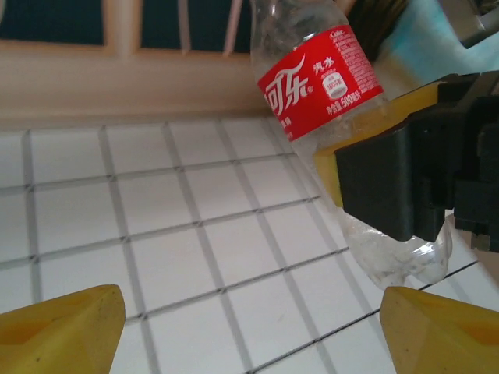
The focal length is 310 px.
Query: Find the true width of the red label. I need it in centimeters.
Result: About 6.1 centimeters
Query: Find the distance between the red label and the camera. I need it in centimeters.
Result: About 16.8 centimeters
